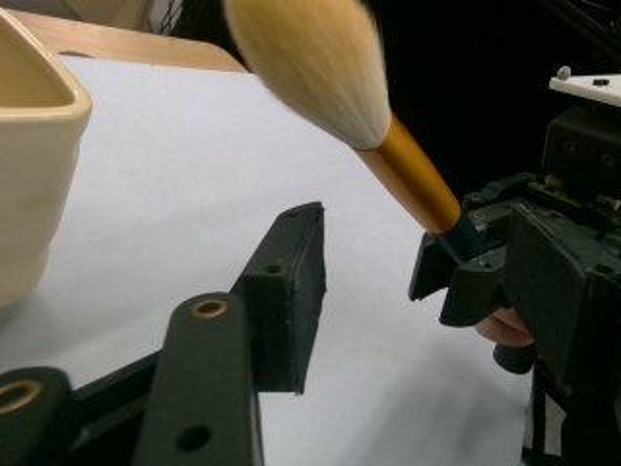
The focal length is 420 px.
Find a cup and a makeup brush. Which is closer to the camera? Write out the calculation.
Cup: pixel (24, 199), depth ≈ 15.2 cm
Makeup brush: pixel (307, 41), depth ≈ 6.8 cm
Depths: 6.8 < 15.2
Closer: makeup brush
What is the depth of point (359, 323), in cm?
32.8
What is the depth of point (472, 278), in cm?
13.2
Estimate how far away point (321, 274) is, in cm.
10.2
